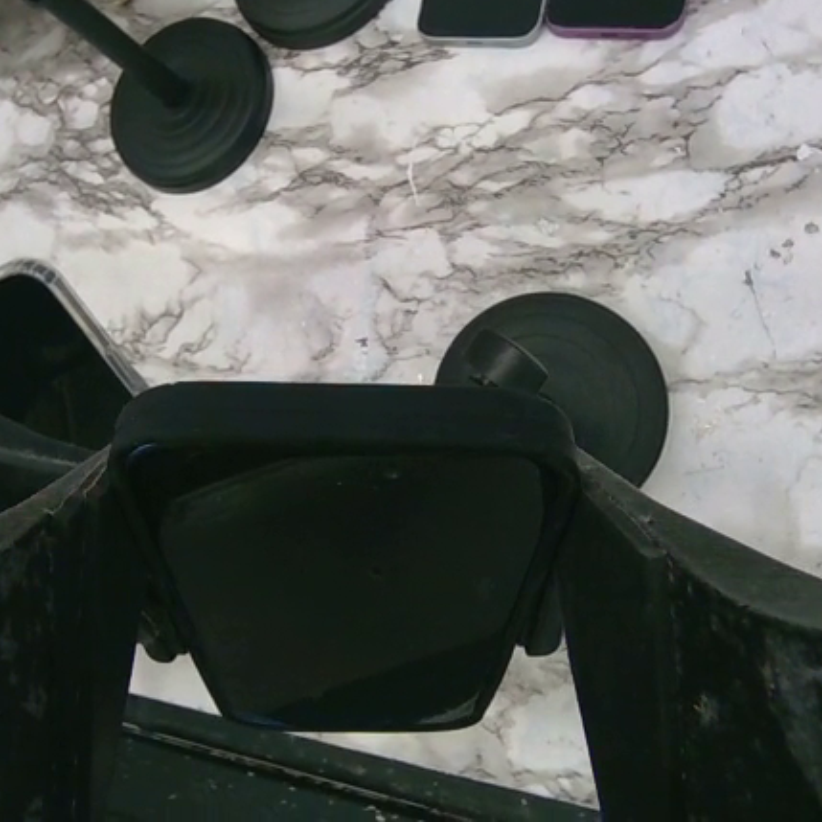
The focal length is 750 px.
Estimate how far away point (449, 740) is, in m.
0.365
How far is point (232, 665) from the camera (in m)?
0.155
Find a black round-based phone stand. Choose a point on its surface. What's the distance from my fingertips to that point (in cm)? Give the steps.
Where the fingertips would meet: at (351, 466), depth ≈ 14.9 cm
Black round-based phone stand: at (602, 372), depth ≈ 35.3 cm
Ahead = object depth − fingertip depth = 35.3 − 14.9 = 20.4 cm
Right of the fingertips ≈ 11.0 cm
Down from the fingertips ≈ -1.7 cm
Straight-line distance = √(ahead² + right² + down²) = √(20.4² + 11.0² + (-1.7)²) = 23.2 cm
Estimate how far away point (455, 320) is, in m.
0.396
